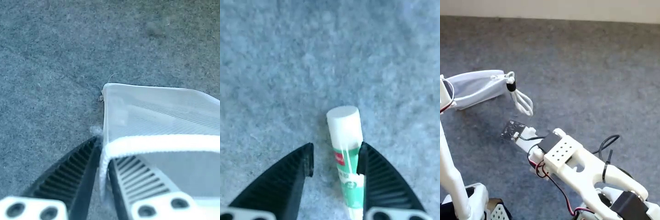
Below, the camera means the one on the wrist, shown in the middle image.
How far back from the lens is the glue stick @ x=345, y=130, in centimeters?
~12.6 cm

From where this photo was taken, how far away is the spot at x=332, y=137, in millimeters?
~131 mm

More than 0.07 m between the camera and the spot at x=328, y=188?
yes

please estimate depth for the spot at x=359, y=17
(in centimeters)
~11.5 cm

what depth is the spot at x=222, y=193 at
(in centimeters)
~16.4 cm

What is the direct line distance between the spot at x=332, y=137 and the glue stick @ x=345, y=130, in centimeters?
~1.1 cm

